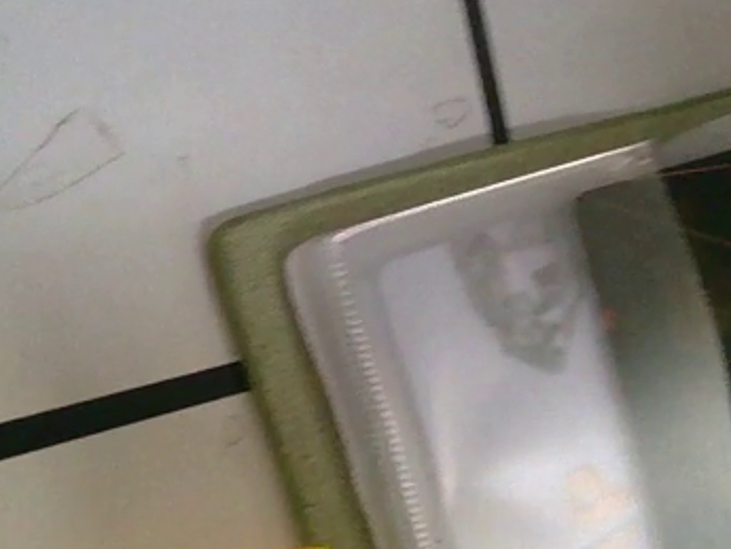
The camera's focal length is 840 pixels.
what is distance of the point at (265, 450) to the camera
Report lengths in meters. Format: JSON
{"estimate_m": 0.11}
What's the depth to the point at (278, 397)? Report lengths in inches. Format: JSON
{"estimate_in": 4}
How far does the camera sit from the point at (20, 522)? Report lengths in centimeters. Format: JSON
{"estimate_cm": 9}
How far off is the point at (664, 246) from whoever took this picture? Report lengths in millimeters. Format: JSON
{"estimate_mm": 129}
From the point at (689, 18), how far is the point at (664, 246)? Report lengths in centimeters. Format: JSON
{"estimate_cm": 5}
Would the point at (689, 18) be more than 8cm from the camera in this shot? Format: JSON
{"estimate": true}
